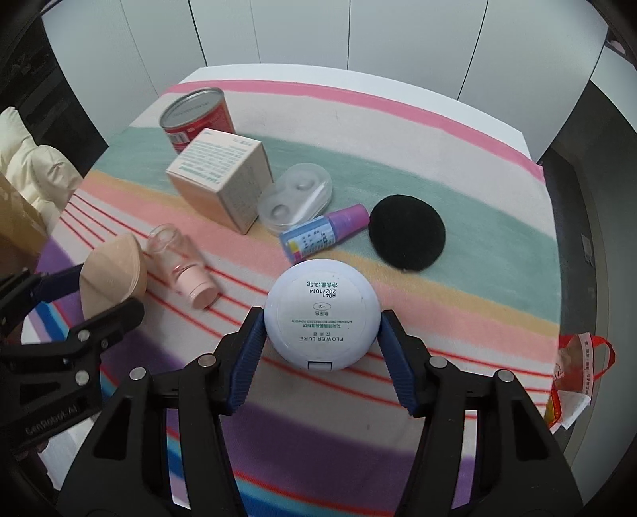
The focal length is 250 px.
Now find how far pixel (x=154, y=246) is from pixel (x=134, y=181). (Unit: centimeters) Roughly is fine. About 12 centimeters.
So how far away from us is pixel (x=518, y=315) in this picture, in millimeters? About 133 millimeters.
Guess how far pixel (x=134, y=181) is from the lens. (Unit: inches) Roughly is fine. About 8 inches.
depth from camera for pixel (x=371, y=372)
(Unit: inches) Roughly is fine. About 5 inches.
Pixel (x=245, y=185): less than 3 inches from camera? No.
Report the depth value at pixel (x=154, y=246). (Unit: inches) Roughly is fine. About 5 inches.
